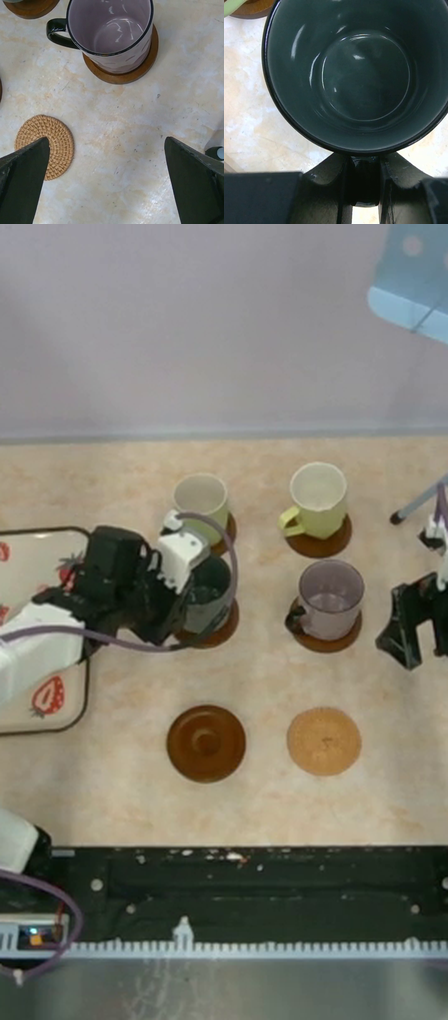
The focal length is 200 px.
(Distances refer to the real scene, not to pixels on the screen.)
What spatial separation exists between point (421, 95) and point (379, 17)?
5.3cm

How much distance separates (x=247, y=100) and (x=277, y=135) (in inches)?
1.86

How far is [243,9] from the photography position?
0.209m

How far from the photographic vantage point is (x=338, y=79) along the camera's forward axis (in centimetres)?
13.6

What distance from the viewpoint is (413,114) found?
4.19 inches

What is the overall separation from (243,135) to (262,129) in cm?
2.1

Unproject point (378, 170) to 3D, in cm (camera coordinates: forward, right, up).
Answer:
(9.8, 2.1, -2.9)

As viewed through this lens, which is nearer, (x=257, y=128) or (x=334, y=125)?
(x=334, y=125)

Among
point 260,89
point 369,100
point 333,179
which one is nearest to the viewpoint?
point 333,179

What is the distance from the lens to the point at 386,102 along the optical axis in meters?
0.131

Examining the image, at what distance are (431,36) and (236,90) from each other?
7.85 inches

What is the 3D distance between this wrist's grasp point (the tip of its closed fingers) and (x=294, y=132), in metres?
0.097

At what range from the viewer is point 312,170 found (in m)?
0.086

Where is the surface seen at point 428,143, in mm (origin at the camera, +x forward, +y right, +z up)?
(199, 97, -33)

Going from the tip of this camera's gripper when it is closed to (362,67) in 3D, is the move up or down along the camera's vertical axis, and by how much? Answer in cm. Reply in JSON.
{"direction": "up", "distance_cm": 4.9}

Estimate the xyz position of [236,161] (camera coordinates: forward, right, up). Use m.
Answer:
(0.232, -0.104, -0.053)

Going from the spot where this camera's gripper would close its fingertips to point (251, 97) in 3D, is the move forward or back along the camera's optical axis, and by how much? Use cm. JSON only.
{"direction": "forward", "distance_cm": 7.7}

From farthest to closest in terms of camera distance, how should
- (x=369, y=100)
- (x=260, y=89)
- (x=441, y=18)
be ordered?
(x=260, y=89)
(x=369, y=100)
(x=441, y=18)

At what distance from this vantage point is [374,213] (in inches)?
8.39

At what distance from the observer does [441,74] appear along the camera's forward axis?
0.095 m

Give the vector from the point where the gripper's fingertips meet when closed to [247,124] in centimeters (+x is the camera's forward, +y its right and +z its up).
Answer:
(7.9, -11.4, 0.6)

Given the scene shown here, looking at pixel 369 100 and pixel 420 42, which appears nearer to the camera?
pixel 420 42

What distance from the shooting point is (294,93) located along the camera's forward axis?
110mm

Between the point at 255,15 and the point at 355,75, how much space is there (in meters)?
0.140

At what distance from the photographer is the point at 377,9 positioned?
0.374 feet

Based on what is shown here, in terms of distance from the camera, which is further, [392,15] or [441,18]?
[392,15]

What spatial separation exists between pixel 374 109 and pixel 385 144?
0.046 meters
